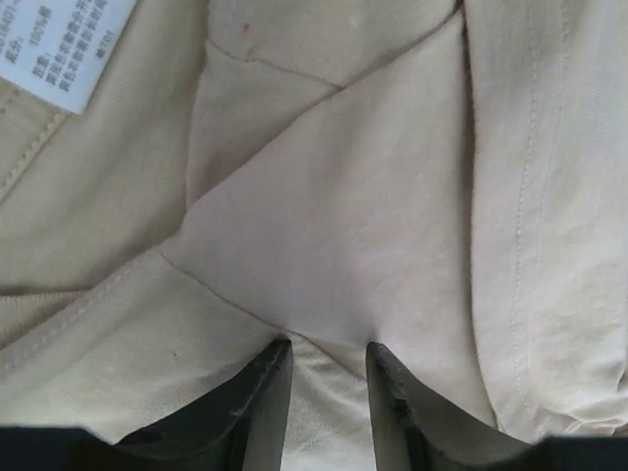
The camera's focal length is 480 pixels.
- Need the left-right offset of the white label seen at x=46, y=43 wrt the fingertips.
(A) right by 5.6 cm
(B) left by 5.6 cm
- B
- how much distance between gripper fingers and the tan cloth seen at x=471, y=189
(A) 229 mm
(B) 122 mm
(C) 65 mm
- C
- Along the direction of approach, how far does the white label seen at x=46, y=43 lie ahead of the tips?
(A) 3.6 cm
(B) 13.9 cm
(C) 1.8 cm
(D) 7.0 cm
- C
